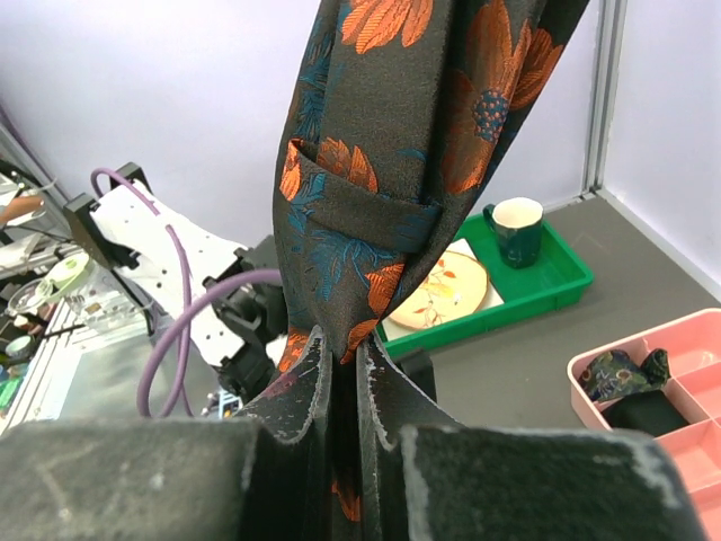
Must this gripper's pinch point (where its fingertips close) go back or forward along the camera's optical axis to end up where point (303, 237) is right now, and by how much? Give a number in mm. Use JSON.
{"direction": "back", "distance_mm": 33}

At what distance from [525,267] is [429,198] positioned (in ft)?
2.555

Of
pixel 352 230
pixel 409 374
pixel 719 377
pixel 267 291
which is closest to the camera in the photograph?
pixel 352 230

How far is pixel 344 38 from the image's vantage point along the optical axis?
9.9 cm

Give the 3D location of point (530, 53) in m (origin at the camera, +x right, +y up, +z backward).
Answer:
(0.039, 0.050, -0.099)

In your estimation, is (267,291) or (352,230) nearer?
(352,230)

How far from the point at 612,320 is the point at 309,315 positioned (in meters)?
0.722

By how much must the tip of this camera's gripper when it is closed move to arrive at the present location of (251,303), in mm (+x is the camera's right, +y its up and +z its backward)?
(-97, -7, -259)

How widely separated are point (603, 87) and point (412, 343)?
60.3 centimetres

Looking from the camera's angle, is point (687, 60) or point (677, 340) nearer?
point (677, 340)

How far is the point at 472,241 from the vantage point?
2.958ft

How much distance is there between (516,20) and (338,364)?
0.086 metres

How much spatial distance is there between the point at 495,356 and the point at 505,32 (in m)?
0.678

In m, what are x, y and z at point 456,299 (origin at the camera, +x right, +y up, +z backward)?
(0.172, -0.044, -0.788)

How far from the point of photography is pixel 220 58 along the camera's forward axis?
2.270 feet

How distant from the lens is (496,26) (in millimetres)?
91

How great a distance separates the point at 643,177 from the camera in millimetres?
823

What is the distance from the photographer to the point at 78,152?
74.9 centimetres

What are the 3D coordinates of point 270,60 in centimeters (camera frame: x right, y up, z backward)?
(-14.4, 34.5, -70.8)

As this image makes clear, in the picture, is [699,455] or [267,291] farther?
[699,455]

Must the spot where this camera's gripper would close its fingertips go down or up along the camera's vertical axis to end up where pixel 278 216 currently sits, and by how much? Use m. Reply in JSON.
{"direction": "up", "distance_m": 0.036}

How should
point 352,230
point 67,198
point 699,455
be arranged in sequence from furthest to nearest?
1. point 67,198
2. point 699,455
3. point 352,230

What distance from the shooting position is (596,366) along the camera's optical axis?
58.4 centimetres

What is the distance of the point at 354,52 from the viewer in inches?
3.86

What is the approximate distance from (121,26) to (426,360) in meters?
0.665

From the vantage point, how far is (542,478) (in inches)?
1.26

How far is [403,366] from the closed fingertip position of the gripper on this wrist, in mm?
183
